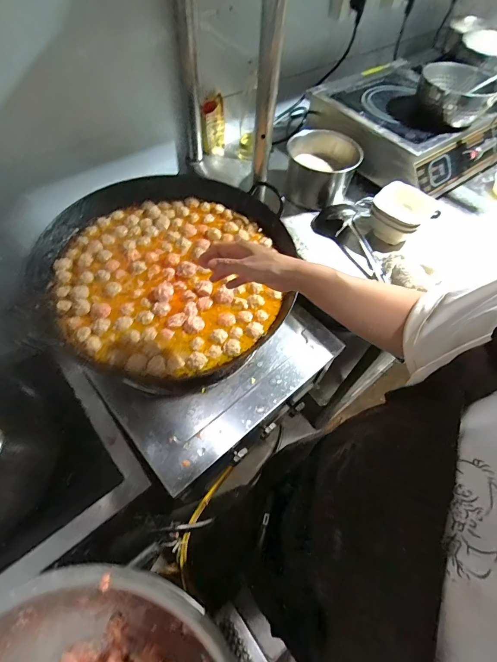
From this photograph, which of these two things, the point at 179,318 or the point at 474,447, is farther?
the point at 179,318

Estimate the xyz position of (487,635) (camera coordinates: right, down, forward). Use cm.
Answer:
(11.7, 14.9, 16.4)

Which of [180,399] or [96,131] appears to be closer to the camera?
[180,399]

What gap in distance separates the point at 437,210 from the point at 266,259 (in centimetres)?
62.4

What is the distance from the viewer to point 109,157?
2.833 ft

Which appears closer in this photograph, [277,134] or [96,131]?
[96,131]

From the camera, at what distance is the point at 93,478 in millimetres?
814

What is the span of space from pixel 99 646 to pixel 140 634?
0.053 metres

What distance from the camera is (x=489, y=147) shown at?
34.42 inches

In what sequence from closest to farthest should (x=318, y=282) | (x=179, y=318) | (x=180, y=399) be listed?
1. (x=318, y=282)
2. (x=179, y=318)
3. (x=180, y=399)

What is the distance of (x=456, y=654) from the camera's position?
17.3 centimetres

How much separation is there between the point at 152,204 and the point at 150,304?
26.1 centimetres

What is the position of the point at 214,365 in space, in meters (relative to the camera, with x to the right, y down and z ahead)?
(-0.055, 0.057, 0.546)

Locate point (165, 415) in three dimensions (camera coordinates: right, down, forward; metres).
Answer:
(-0.161, 0.164, 0.649)

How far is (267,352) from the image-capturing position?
73.7cm

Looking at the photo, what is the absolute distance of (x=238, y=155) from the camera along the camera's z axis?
942 mm

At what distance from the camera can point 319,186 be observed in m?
0.783

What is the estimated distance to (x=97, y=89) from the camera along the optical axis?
0.752 meters

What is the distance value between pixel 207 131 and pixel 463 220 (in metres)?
0.701

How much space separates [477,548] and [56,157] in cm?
103.1

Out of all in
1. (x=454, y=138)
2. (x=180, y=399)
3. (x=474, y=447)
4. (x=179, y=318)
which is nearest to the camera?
(x=474, y=447)

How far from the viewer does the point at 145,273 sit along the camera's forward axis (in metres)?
0.637

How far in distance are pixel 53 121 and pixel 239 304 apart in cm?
63.8
